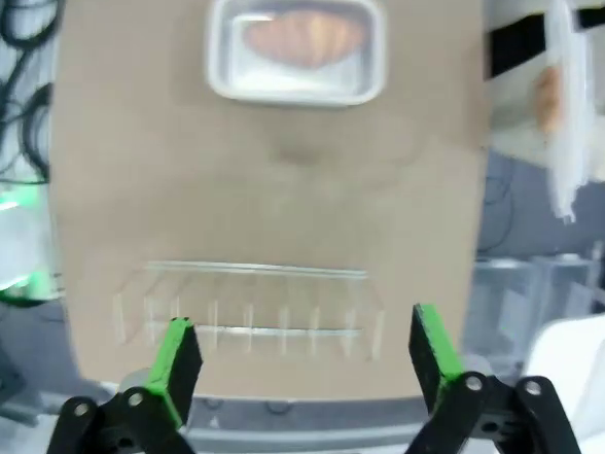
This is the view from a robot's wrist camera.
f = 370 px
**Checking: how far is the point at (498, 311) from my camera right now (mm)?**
~1493 millimeters

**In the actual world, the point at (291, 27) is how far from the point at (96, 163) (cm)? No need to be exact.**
~30 centimeters

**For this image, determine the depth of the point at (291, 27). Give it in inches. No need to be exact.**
~15 inches

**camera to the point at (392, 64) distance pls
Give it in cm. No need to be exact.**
~44 centimeters

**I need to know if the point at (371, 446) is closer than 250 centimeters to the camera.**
yep

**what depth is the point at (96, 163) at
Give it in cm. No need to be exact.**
~44 centimeters

